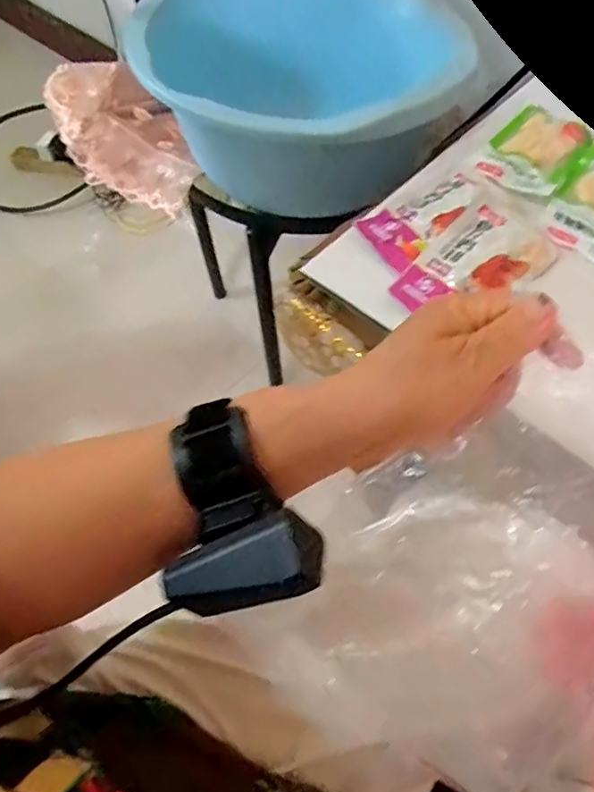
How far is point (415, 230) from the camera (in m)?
0.449
